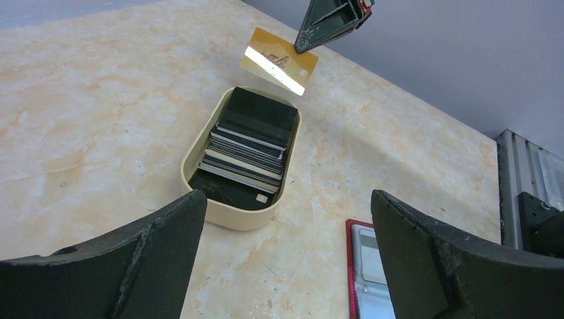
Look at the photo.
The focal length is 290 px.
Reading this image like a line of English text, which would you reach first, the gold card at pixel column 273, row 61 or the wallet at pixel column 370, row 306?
The gold card.
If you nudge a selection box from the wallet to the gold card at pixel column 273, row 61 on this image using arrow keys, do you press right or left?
Left.
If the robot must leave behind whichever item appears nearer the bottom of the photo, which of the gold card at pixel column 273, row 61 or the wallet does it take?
The gold card.
